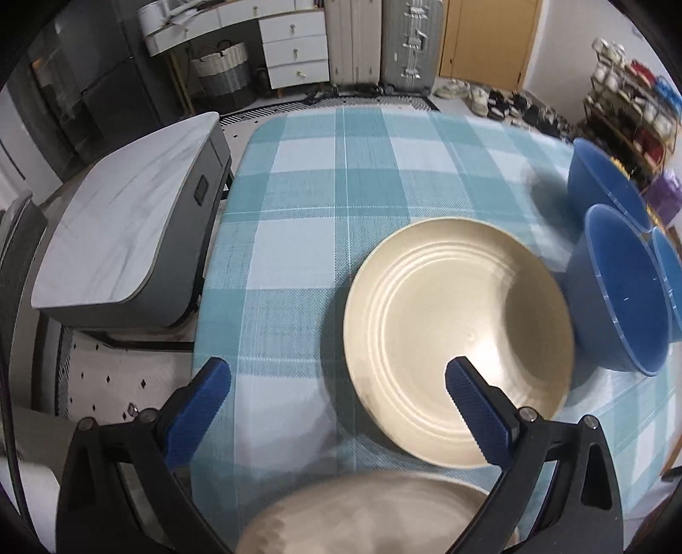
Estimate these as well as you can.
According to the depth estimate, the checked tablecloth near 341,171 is 279 mm from the camera.
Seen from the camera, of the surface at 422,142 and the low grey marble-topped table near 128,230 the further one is the low grey marble-topped table near 128,230.
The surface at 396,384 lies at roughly 168 mm from the camera.
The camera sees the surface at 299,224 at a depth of 244 mm.
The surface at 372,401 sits 150 mm from the camera.
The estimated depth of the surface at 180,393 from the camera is 75 mm.
